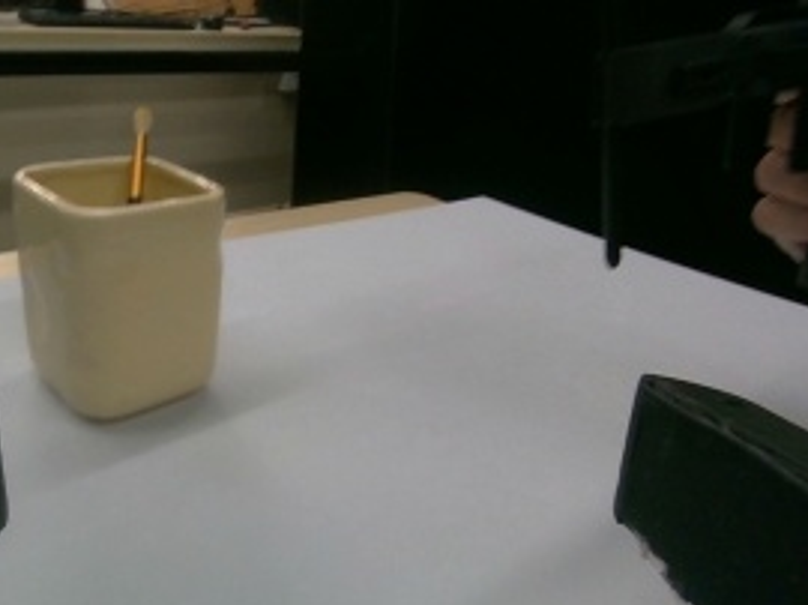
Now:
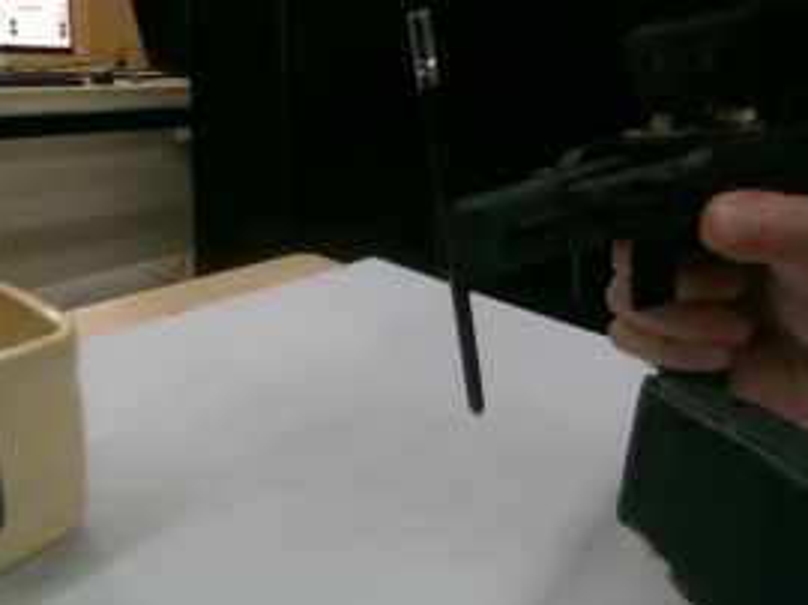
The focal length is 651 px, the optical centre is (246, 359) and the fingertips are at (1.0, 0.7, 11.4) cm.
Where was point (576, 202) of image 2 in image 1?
[747, 46]
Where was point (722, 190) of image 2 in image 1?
out of view
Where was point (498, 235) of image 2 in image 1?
[662, 73]
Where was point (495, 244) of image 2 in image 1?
[657, 82]
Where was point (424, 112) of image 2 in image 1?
out of view
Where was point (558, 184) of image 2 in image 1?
[730, 33]
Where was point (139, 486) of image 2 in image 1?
[261, 361]
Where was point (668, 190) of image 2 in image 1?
out of view
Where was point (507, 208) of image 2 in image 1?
[673, 51]
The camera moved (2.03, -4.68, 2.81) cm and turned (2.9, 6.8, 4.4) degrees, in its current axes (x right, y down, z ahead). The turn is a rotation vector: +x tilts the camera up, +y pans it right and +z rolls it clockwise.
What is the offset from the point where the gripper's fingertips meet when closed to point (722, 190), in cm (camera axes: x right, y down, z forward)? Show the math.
Same point in image 1: out of view, so can't triangulate
Depth by eye ≈ 20.1 cm
Right of the camera ≈ 14.9 cm
Down from the camera ≈ -5.3 cm
From the fingertips = (right, down, depth) − fingertips = (14.9, -5.3, 20.1) − (1.0, 0.7, 11.4) = (13.9, -6.0, 8.7) cm
Would closing now pinch that exact spot? no
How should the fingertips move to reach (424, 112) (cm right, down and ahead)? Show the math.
Same point in image 1: out of view, so can't triangulate
Depth by eye ≈ 19.4 cm
Right of the camera = (x − centre x) × depth / focal length = (424 − 246) × 19.4 / 651 = 5.3 cm
Down from the camera = (y − centre y) × depth / focal length = (112 − 359) × 19.4 / 651 = -7.4 cm
From the fingertips = (right, down, depth) − fingertips = (5.3, -7.4, 19.4) − (1.0, 0.7, 11.4) = (4.3, -8.1, 8.0) cm
Would closing now pinch that exact spot? no
